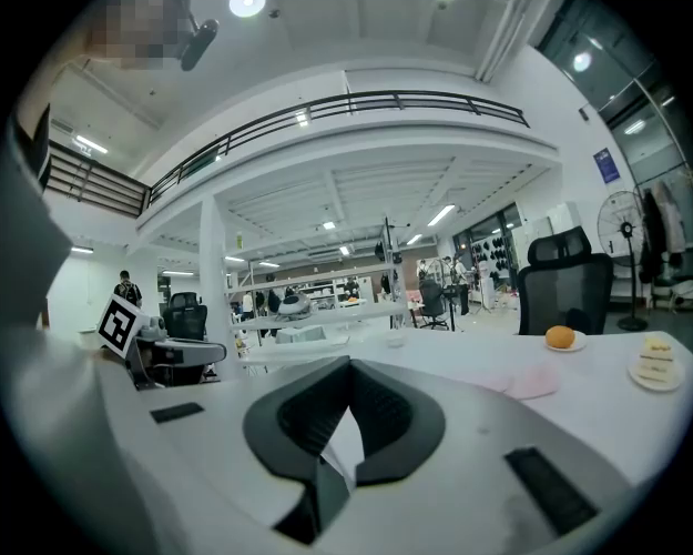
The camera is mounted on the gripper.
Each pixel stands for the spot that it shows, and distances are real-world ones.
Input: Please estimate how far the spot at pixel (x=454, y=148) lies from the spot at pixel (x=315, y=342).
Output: It's about 2.99 m.
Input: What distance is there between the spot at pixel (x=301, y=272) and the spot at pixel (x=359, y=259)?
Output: About 1.81 m, straight-line.
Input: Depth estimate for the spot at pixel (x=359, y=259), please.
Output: The camera is 4.98 m from the spot at pixel (x=359, y=259).
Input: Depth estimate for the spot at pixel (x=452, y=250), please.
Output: I'd estimate 4.29 m.
